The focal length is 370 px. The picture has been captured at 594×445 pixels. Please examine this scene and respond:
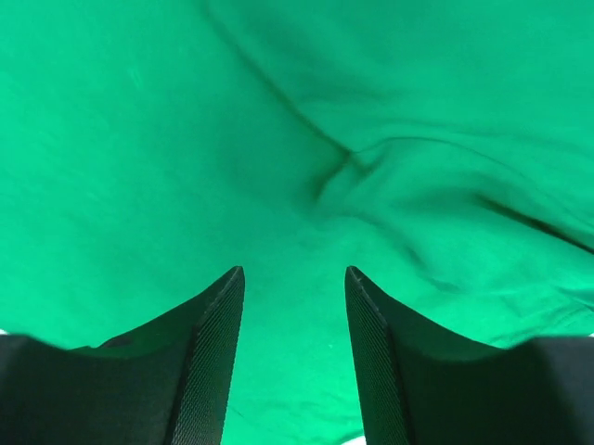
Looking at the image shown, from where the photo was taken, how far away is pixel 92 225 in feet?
0.649

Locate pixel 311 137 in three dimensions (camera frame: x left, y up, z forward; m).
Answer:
(-0.006, 0.040, 0.165)

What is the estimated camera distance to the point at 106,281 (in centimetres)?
22.1

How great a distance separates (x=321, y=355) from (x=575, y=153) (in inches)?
7.31

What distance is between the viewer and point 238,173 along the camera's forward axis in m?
0.176

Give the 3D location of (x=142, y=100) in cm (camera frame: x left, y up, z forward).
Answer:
(6.8, 5.5, 15.9)

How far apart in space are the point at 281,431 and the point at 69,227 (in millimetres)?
235

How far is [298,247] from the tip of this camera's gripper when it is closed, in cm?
5.1

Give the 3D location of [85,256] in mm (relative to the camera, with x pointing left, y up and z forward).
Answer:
(123, -17, 210)

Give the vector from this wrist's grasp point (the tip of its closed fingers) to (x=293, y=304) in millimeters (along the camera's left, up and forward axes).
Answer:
(1, -29, 75)

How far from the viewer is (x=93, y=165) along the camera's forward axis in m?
0.177

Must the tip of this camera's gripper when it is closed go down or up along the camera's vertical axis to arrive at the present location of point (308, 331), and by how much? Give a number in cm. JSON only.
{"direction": "down", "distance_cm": 4.9}

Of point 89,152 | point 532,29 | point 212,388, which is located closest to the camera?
point 212,388

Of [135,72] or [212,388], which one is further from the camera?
[135,72]

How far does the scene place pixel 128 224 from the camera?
0.645ft

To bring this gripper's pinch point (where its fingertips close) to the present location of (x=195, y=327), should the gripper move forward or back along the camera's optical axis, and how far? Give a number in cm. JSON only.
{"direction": "back", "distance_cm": 6.5}

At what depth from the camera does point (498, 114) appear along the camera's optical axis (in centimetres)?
15.2

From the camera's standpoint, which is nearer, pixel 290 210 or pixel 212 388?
pixel 212 388

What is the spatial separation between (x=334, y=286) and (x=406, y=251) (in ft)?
0.152

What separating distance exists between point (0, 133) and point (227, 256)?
0.123m

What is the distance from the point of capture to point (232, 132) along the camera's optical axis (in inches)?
6.49

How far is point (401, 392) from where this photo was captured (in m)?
0.068

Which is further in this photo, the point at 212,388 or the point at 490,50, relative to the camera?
the point at 490,50

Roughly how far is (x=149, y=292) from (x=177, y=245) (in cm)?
4.4

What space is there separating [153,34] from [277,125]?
0.199ft

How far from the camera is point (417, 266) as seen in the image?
20.4 cm

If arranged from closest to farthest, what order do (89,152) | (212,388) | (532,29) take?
(212,388) < (532,29) < (89,152)
